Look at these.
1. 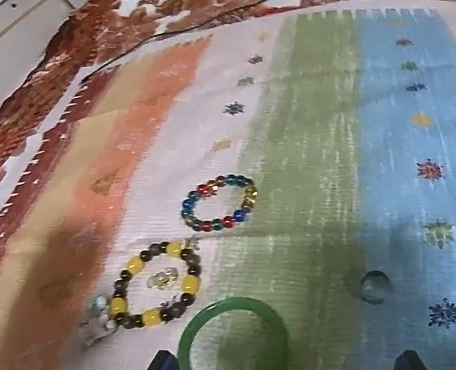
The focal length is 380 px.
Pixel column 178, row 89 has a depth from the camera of 0.504 meters.
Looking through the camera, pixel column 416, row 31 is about 0.427 meters away.
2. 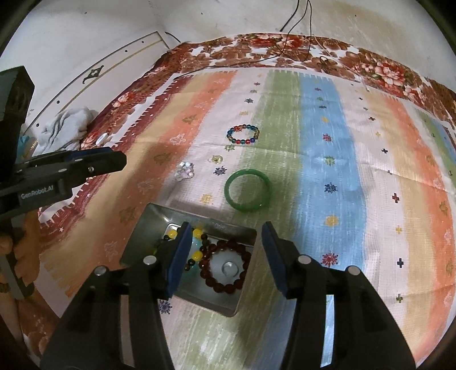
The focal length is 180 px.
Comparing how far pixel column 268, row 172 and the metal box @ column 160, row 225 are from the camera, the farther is pixel column 268, row 172.
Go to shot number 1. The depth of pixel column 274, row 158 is 0.342 meters.
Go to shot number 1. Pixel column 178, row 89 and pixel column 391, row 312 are 0.398 meters apart.
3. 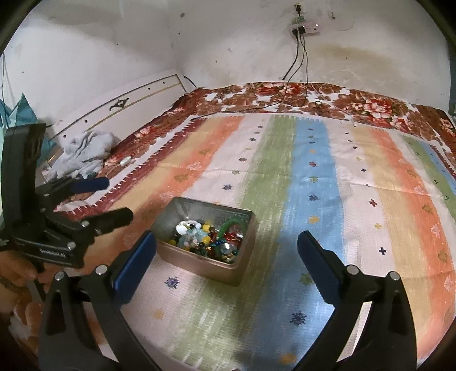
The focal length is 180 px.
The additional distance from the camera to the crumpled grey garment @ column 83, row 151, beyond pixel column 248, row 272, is 0.290 meters.
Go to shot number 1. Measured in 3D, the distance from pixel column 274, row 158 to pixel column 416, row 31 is 0.280 meters.
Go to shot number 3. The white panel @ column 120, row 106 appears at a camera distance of 0.813 meters.
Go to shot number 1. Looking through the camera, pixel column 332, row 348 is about 0.205 meters away.
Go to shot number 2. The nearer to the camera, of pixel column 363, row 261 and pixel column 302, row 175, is pixel column 363, row 261.
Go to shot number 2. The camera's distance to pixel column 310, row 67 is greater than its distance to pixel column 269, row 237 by 0.412 meters.
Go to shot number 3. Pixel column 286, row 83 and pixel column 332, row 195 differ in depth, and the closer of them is pixel column 332, row 195.
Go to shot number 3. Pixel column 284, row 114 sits 0.700 meters from the camera.
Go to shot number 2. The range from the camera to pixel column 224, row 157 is 0.323 meters.
